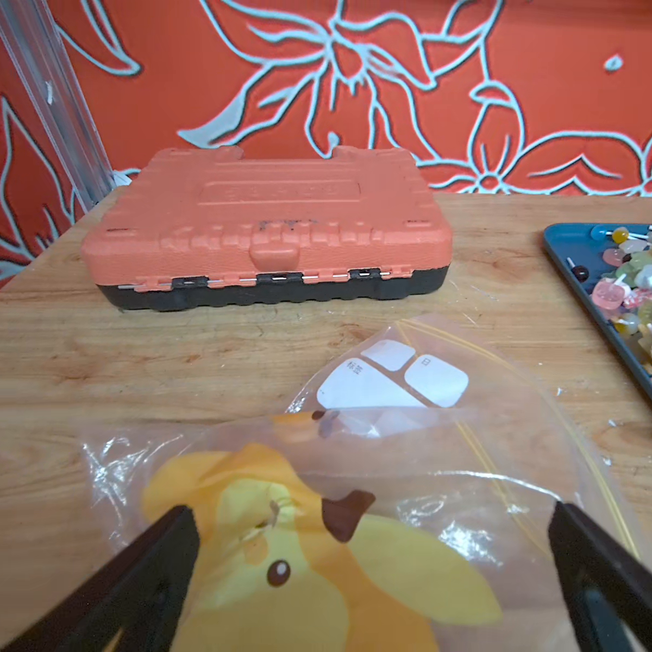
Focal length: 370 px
Prompt: Along whichever side is longest, how long is the orange tool case? I need it in mm. Return JSON.
Response: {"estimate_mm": 254}

Prompt: What distance separates the blue tray near x=579, y=243 from the orange tool case near x=224, y=229? I need it in mm. Return JSON.
Response: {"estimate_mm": 340}

Prompt: Distance of the blue tray from the lens? I need it in mm. Return JSON.
Response: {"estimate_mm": 377}

Prompt: Where along the depth axis is the orange tool case, counting from the camera? I need it in mm. Return JSON.
Response: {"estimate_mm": 260}

